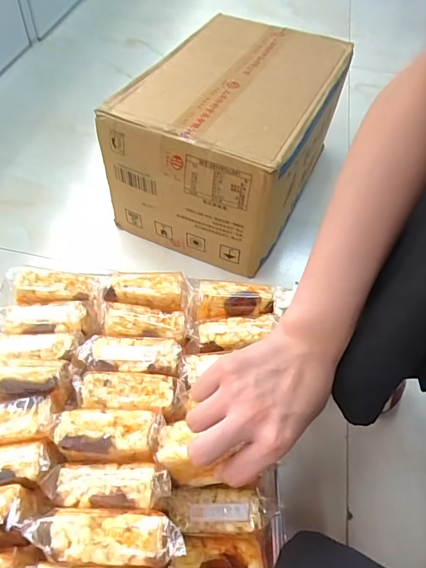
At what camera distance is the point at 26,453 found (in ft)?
1.044

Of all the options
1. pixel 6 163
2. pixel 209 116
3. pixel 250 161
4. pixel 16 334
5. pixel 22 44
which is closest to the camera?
pixel 16 334

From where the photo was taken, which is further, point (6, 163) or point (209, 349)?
point (6, 163)

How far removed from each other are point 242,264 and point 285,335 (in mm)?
311

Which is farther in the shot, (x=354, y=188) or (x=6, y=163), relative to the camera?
(x=6, y=163)

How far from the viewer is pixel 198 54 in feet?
2.130

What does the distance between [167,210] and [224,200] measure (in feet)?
0.327

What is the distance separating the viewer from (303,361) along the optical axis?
0.290m

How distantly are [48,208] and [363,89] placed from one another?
0.773 metres

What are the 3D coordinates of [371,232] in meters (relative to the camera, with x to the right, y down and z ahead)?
(0.115, -0.037, 0.296)

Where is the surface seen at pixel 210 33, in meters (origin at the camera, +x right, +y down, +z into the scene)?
(-0.004, -0.408, 0.667)

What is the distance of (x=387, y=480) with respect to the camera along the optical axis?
46.4cm

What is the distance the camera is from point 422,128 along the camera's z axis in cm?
28.7

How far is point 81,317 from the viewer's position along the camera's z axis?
39.0 cm

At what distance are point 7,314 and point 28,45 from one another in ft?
3.318

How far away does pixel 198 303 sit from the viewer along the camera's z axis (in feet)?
1.339

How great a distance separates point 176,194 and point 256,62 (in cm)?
26.8

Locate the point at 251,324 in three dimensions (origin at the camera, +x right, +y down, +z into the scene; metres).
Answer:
(0.037, 0.039, 0.398)

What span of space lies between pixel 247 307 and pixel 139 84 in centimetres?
37.6

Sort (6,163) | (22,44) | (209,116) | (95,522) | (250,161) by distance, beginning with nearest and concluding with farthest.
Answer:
(95,522) < (250,161) < (209,116) < (6,163) < (22,44)

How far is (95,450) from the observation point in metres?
0.316

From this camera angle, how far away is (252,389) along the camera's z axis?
0.276m
